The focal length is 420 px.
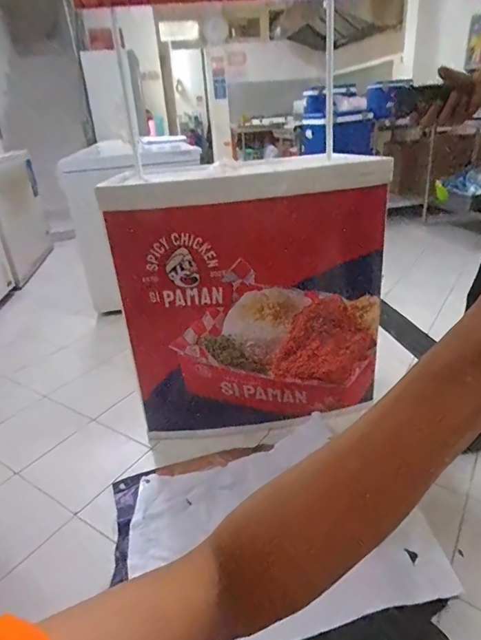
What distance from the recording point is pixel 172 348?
1.292 m

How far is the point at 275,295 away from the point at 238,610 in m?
1.002

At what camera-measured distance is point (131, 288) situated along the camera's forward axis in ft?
4.099

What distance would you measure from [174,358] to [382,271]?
69.1 cm

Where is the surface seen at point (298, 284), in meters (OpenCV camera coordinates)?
(0.171, -0.104, 1.246)

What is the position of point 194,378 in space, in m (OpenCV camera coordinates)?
(-0.147, 0.188, 1.354)

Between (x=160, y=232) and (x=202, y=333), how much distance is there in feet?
1.076

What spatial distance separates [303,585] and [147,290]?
1033mm

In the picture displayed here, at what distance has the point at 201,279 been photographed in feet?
3.947

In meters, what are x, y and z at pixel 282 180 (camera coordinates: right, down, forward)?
(0.133, -0.438, 1.330)

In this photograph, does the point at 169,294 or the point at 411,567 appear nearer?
the point at 411,567

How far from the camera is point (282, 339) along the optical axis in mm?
1315

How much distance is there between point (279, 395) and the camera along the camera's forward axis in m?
1.387

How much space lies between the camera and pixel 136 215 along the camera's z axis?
3.490 ft

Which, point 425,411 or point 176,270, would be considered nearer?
point 425,411

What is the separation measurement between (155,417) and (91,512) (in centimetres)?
33.9

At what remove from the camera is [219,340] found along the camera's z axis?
1.291 m

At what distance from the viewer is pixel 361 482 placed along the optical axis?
260mm

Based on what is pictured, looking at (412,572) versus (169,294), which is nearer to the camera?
(412,572)

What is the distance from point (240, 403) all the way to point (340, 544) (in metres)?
1.144

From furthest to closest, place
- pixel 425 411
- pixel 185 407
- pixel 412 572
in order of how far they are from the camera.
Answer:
pixel 185 407
pixel 412 572
pixel 425 411

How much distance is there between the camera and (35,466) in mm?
1385

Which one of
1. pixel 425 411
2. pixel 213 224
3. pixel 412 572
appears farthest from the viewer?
pixel 213 224
